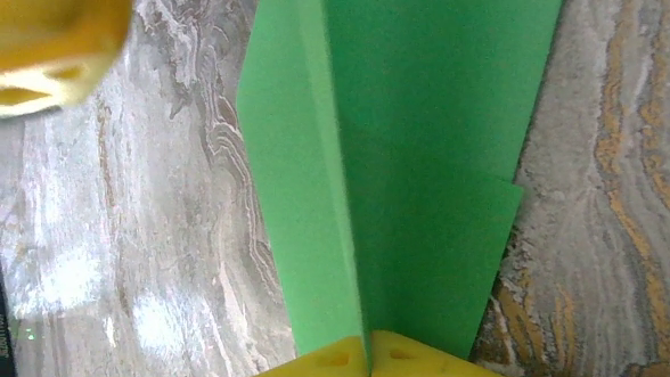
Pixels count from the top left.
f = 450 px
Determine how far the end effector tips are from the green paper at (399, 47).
6.7 centimetres
